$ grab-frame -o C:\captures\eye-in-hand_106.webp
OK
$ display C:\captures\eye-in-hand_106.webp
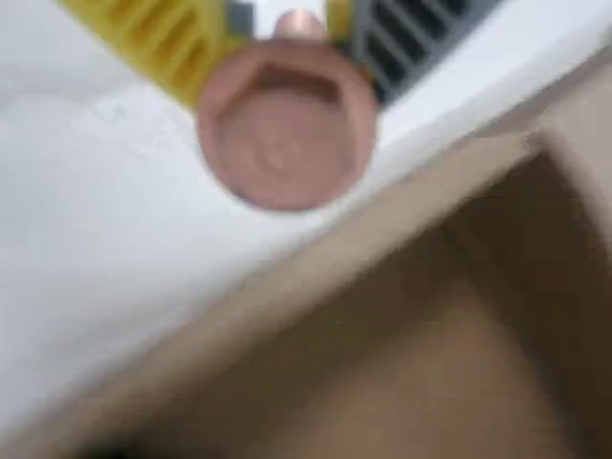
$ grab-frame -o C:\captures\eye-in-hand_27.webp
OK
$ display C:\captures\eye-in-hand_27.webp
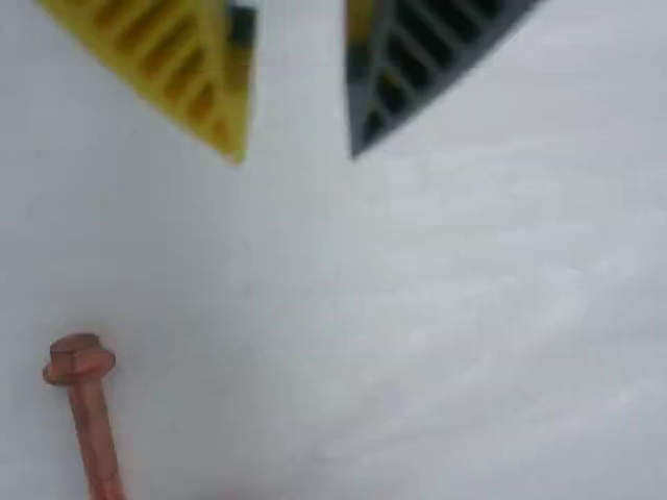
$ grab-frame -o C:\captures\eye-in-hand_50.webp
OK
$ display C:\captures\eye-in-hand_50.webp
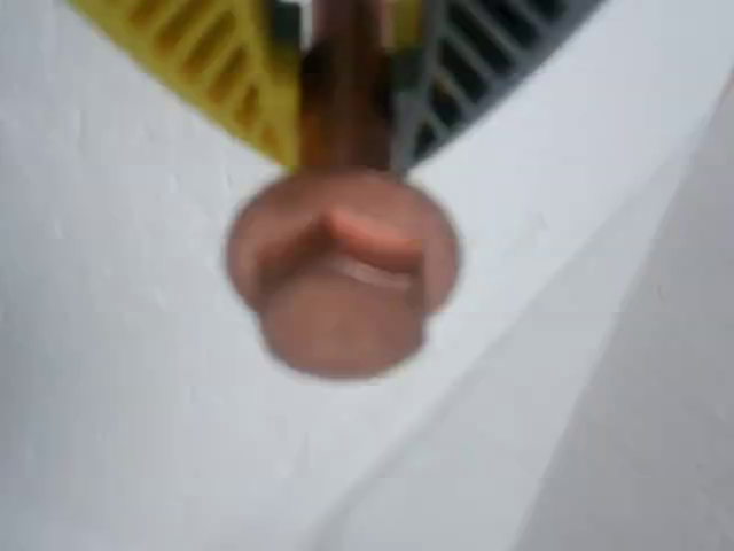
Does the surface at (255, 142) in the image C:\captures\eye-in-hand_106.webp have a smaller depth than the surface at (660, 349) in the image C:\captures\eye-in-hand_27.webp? yep
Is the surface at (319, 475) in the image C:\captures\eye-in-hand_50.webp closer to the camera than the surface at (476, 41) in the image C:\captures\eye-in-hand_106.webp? nope
